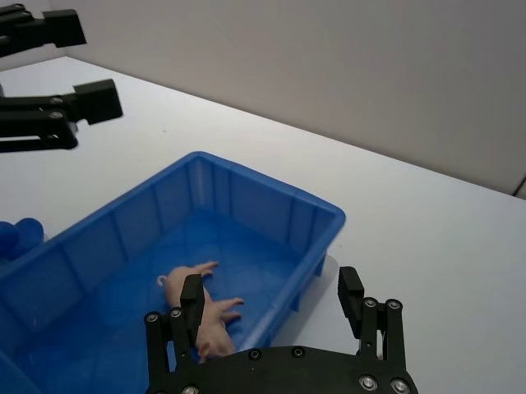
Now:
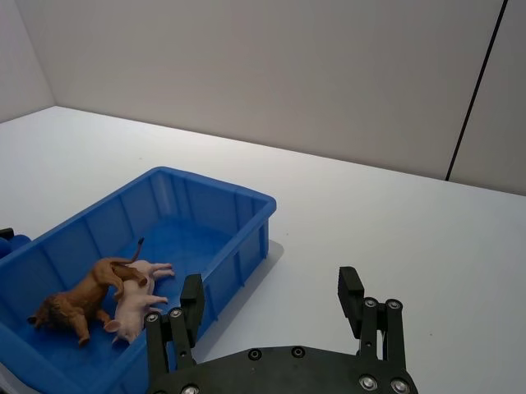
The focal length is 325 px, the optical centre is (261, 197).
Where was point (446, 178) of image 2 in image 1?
[514, 193]
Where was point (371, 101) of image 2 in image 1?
[445, 96]
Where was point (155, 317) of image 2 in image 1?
on the gripper
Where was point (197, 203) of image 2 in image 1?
[241, 199]
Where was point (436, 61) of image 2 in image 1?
out of view
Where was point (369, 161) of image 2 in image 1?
[425, 163]
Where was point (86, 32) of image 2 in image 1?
out of view
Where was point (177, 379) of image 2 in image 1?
on the gripper
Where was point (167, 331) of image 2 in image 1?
on the gripper
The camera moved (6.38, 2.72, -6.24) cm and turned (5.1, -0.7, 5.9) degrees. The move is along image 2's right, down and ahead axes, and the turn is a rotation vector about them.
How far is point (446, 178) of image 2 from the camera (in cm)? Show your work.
Match in image 1: (514, 193)
Lens distortion: small
Without the rotation = (514, 193) rotated by (-5.1, 0.7, -5.9) degrees = (520, 196)
Parallax in x = 520 − 446 = 74 px
Pixels from centre = 520 − 261 = 259 px
Depth = (focal length × move right − pixels from centre × move ahead) ÷ parallax = (325 × 6.38 − 259 × (-6.24)) ÷ 74 = (2073.5 − (-1616.16)) ÷ 74 = 3689.66 ÷ 74 = 49.9 cm
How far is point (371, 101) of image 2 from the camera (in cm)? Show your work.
Match in image 1: (445, 96)
Lens distortion: small
Without the rotation = (445, 96) rotated by (-5.1, 0.7, -5.9) degrees = (436, 108)
Parallax in x = 436 − 371 = 65 px
Pixels from centre = 436 − 261 = 175 px
Depth = (focal length × move right − pixels from centre × move ahead) ÷ parallax = (325 × 6.38 − 175 × (-6.24)) ÷ 65 = (2073.5 − (-1092)) ÷ 65 = 3165.5 ÷ 65 = 48.7 cm
